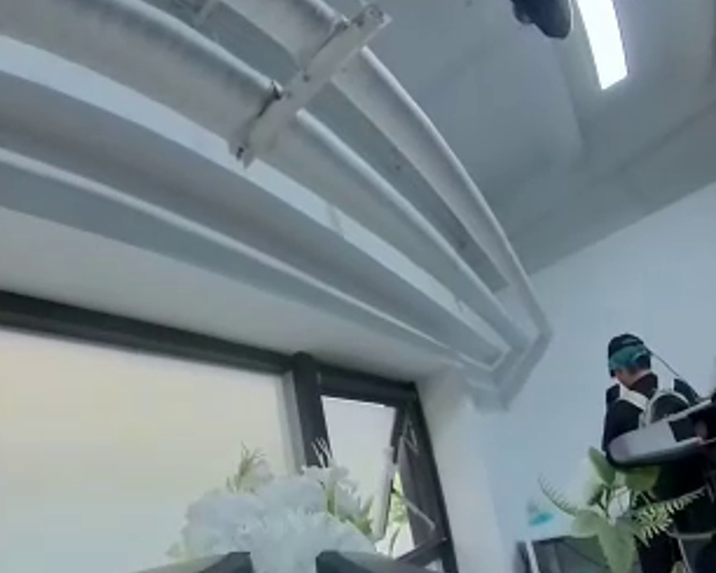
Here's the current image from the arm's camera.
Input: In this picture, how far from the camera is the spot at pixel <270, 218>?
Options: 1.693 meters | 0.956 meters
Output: 0.956 meters
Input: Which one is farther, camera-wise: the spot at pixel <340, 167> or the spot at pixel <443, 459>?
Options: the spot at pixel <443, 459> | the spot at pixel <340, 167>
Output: the spot at pixel <443, 459>
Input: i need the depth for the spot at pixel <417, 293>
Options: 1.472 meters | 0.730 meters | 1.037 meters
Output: 1.472 meters
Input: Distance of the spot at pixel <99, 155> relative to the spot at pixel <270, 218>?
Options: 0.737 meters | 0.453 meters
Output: 0.453 meters
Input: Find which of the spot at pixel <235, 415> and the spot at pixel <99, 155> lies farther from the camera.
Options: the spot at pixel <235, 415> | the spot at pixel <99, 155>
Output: the spot at pixel <235, 415>
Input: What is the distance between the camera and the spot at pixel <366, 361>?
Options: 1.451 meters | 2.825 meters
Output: 1.451 meters
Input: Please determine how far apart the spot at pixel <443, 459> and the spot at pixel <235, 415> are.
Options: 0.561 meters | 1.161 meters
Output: 1.161 meters
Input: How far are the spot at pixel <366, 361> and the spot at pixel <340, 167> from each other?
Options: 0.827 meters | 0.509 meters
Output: 0.827 meters
